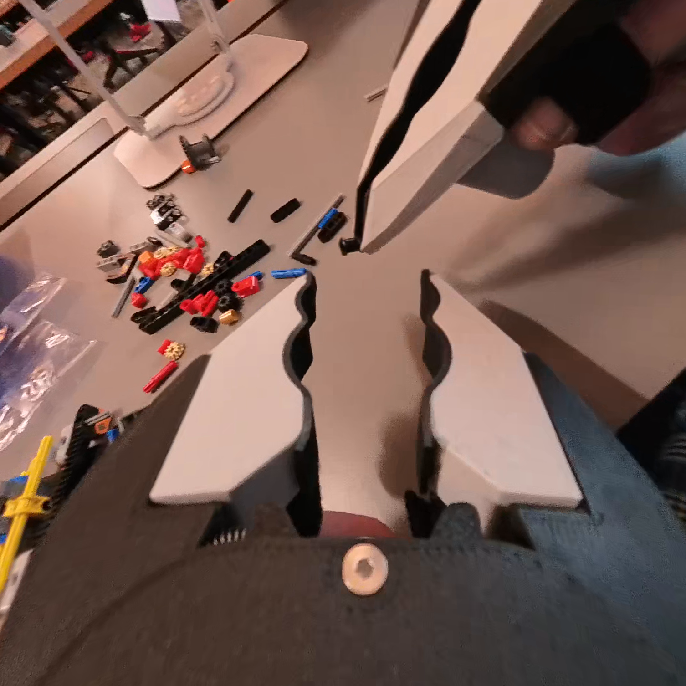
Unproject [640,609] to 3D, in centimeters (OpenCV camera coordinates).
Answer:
(4.0, 3.5, 4.9)

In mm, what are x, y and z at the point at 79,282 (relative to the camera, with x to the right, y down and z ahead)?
(-230, -57, 336)

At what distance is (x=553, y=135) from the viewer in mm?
103

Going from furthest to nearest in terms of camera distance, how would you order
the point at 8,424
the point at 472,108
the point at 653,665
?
1. the point at 8,424
2. the point at 472,108
3. the point at 653,665

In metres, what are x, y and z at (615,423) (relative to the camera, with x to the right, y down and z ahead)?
(0.098, 0.028, 0.127)

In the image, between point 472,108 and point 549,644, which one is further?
point 472,108

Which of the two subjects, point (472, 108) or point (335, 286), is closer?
point (472, 108)

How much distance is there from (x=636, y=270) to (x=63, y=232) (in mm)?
496

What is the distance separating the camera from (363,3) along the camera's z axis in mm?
358

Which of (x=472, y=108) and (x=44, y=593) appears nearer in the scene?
(x=44, y=593)

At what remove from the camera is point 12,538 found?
19.6cm

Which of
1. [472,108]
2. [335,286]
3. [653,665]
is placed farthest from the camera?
[335,286]

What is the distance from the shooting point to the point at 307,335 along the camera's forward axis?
4.16 inches

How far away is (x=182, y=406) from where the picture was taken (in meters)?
0.082

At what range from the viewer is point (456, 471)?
0.221ft

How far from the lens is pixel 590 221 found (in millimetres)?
160

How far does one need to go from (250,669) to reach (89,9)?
1876 mm

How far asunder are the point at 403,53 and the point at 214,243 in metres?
0.192

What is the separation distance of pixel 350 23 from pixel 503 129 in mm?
368

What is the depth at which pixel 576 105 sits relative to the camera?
9.9cm

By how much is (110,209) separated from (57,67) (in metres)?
4.743

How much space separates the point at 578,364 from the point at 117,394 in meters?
0.261

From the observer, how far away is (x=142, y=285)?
285 mm
